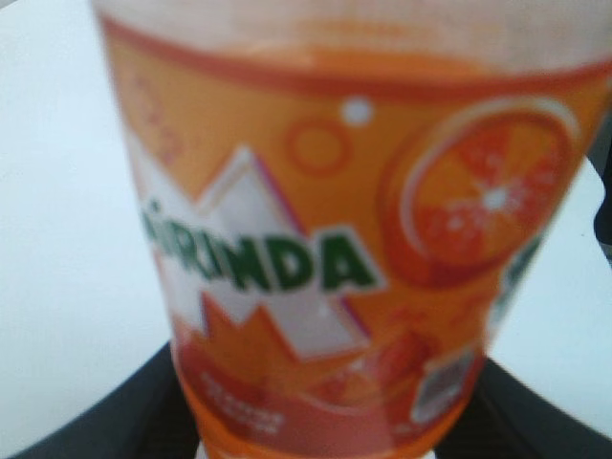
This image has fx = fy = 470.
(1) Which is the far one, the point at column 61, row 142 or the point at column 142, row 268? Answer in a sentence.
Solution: Of the point at column 61, row 142 and the point at column 142, row 268, the more remote from the camera is the point at column 61, row 142.
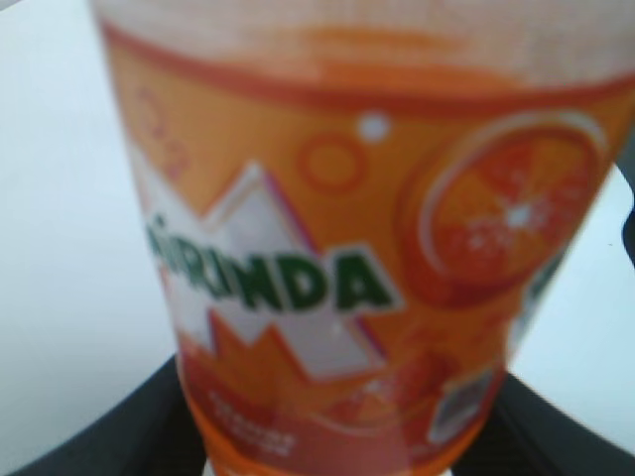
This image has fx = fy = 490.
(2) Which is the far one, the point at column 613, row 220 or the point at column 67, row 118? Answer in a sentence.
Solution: Of the point at column 613, row 220 and the point at column 67, row 118, the more remote from the camera is the point at column 67, row 118.
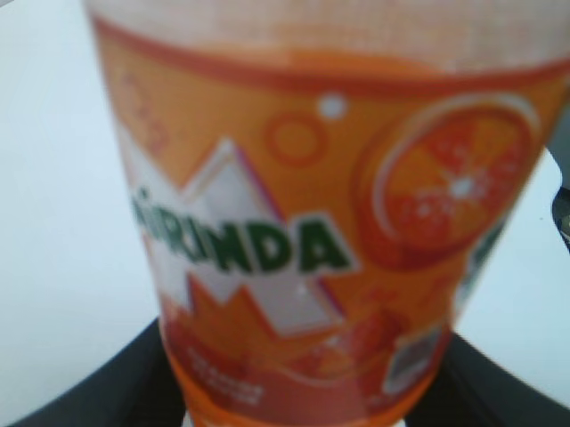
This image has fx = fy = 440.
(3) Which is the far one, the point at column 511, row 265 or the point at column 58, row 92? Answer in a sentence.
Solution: Of the point at column 511, row 265 and the point at column 58, row 92, the more remote from the camera is the point at column 58, row 92.
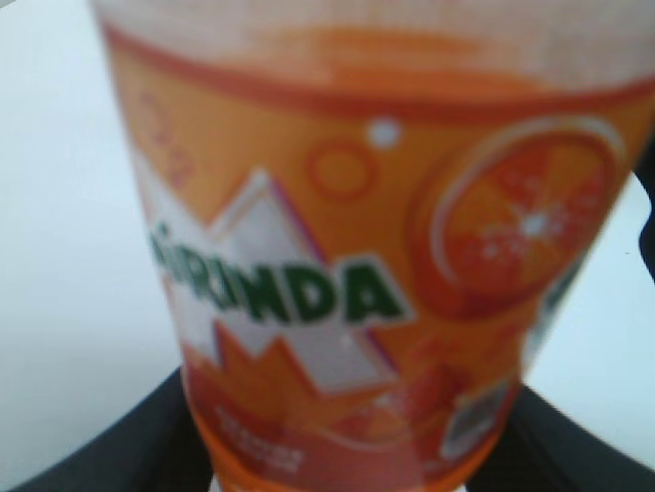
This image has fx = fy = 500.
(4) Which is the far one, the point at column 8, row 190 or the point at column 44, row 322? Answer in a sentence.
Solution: Of the point at column 8, row 190 and the point at column 44, row 322, the more remote from the camera is the point at column 8, row 190.
